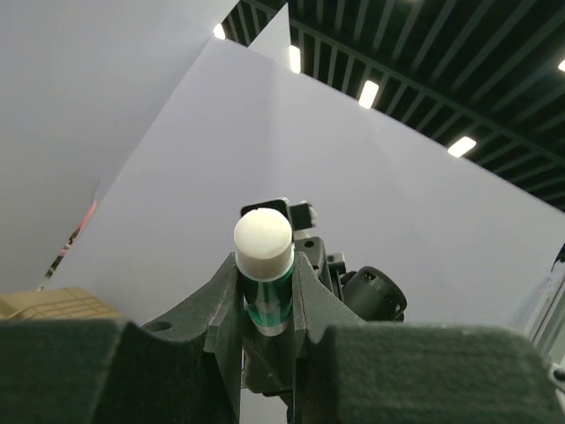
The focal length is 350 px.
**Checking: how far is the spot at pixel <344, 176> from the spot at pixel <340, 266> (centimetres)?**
57.8

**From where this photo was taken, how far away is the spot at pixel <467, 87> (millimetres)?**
2339

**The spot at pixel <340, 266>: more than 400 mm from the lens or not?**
no

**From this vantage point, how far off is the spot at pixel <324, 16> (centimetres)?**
248.4

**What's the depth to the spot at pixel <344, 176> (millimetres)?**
819

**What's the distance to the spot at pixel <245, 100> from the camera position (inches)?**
34.4

